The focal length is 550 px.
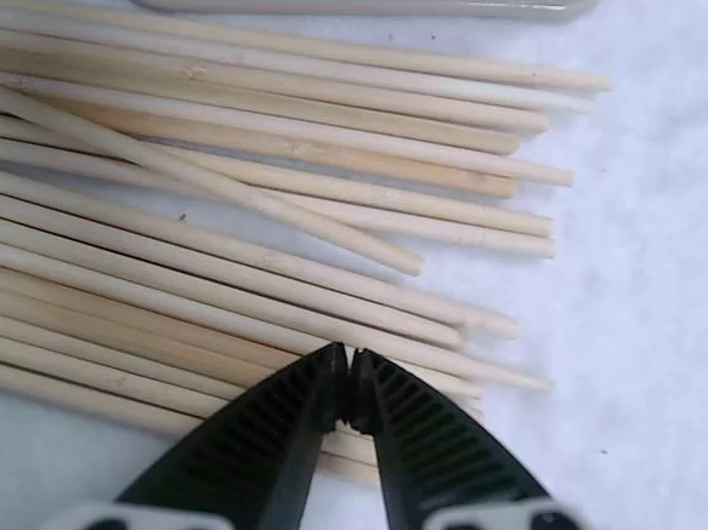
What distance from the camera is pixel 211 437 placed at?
99 mm

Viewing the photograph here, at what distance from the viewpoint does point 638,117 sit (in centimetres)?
17.1

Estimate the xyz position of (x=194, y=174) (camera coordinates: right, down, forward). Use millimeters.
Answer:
(-44, -25, 154)

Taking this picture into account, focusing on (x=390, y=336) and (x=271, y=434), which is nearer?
(x=271, y=434)

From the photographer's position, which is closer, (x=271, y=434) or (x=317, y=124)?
(x=271, y=434)

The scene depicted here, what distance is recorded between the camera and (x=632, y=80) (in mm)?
172

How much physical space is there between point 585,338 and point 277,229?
97mm

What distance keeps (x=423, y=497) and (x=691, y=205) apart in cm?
13.7

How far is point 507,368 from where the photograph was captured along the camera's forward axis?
159mm

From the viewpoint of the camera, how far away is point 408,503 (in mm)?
85

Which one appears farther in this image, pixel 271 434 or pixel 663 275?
pixel 663 275

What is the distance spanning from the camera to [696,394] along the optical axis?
0.529ft

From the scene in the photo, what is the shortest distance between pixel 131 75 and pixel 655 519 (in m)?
0.20

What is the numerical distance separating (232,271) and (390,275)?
45 mm

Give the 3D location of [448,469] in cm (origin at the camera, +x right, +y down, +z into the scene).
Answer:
(1.6, 3.4, 9.1)

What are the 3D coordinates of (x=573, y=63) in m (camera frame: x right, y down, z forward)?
(0.069, -0.064, 0.172)

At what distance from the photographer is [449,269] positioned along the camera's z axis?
0.16m

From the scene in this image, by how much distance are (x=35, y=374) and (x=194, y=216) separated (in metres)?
0.06

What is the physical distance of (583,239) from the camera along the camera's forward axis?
0.543 feet

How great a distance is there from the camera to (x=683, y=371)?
0.16 meters

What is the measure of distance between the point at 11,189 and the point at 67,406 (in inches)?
2.38
